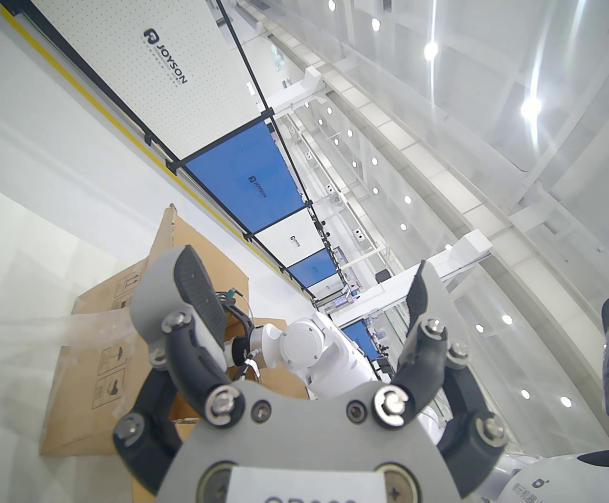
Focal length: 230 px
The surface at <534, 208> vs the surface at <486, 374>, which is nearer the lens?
surface at <534, 208>
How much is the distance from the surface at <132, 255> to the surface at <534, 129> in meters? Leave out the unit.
6.25
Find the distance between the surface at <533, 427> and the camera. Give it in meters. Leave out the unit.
5.20
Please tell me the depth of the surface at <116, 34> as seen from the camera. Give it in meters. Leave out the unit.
1.38
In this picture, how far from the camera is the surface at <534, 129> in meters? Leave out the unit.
3.86
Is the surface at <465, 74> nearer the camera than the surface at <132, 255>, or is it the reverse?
surface at <132, 255>
